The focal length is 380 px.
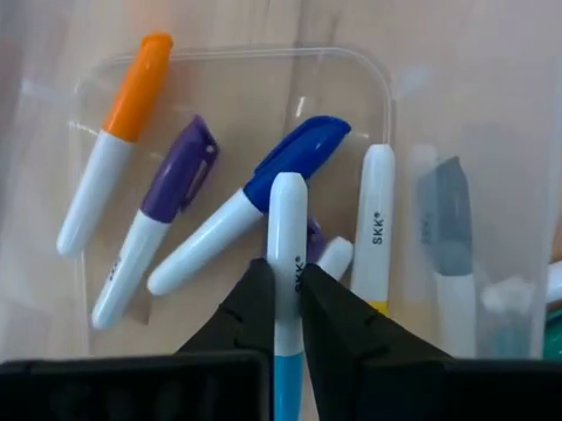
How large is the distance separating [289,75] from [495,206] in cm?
8.0

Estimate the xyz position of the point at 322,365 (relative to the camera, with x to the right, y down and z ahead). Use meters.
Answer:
(0.008, 0.032, 0.079)

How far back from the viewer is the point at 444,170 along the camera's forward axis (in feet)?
0.421

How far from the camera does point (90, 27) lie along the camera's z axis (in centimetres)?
13.2

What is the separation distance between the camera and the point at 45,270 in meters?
0.143

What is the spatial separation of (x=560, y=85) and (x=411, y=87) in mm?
43

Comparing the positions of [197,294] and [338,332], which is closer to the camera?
[338,332]

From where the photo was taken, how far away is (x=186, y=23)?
5.05 inches

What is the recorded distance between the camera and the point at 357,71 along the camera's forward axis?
0.413 feet

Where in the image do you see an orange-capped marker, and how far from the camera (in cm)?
[110, 139], 12.7 cm

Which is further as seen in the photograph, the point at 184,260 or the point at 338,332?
the point at 184,260

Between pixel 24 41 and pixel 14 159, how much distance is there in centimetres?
4.4

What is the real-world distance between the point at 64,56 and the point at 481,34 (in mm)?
142

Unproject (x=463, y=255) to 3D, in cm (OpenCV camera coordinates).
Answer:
(6.0, 1.5, 12.9)

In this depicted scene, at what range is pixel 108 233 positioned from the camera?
0.141m

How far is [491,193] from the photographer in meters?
0.127

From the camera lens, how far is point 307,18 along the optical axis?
0.125 metres
